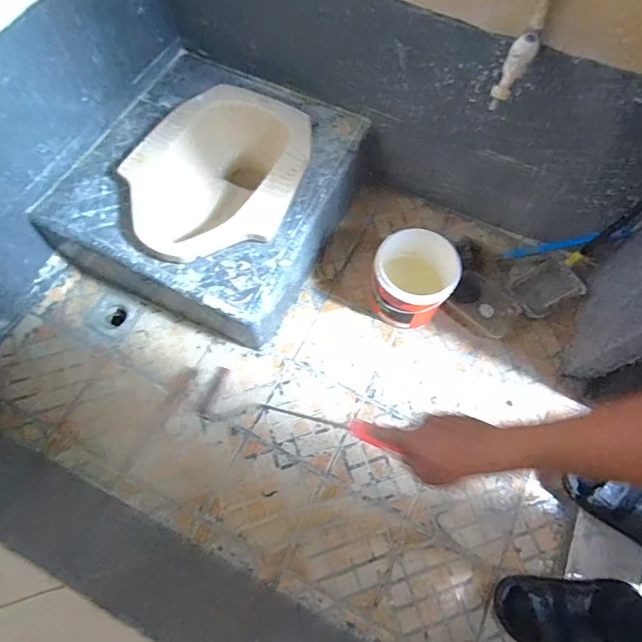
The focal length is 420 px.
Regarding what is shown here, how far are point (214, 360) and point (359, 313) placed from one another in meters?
0.378

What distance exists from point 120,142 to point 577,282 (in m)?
1.176

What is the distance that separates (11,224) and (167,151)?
1.227 feet

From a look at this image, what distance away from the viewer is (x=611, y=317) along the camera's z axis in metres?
0.934

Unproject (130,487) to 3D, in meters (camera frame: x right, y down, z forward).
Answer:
(-0.401, 0.351, 0.899)

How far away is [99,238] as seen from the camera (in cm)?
91.9

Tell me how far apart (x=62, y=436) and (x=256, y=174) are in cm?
76.8

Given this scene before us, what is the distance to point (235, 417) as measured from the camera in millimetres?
976

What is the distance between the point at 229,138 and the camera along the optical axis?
3.461 feet

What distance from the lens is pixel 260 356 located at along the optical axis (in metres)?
1.033

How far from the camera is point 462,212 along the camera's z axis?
3.809 ft

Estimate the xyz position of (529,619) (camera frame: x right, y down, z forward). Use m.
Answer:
(0.375, 0.535, 0.767)

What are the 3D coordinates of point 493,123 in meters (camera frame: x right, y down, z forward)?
(0.376, -0.432, 0.920)

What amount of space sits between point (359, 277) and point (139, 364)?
1.921 feet

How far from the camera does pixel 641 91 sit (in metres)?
0.747

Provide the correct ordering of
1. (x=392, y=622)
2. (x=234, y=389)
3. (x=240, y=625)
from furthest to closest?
(x=234, y=389) > (x=392, y=622) > (x=240, y=625)

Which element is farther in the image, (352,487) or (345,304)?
(345,304)

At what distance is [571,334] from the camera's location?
1.021 m

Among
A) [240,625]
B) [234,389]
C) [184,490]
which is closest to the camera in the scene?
[240,625]

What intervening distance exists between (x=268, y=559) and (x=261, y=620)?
0.295 meters

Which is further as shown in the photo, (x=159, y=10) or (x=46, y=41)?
(x=159, y=10)

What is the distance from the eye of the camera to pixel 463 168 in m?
1.037
